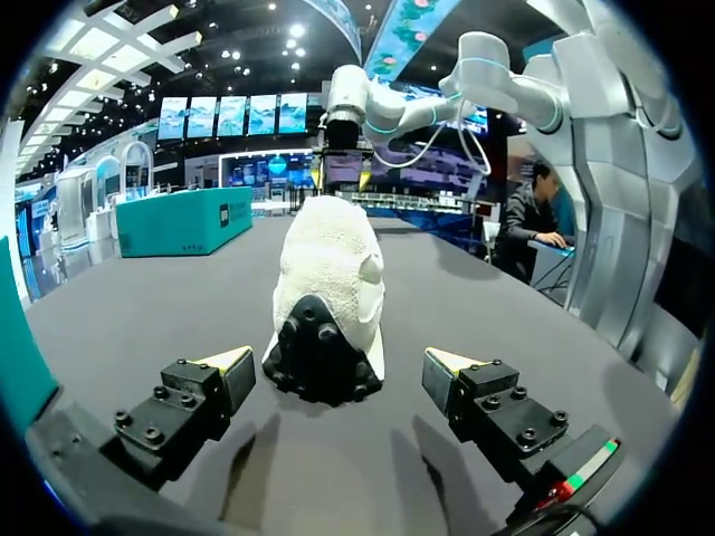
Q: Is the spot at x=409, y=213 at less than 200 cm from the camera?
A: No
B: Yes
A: A
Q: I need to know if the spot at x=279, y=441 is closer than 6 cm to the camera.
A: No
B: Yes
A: A
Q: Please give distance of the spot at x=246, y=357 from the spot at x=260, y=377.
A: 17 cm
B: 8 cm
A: B
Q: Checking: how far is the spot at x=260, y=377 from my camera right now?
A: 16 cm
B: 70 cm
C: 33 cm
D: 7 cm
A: A
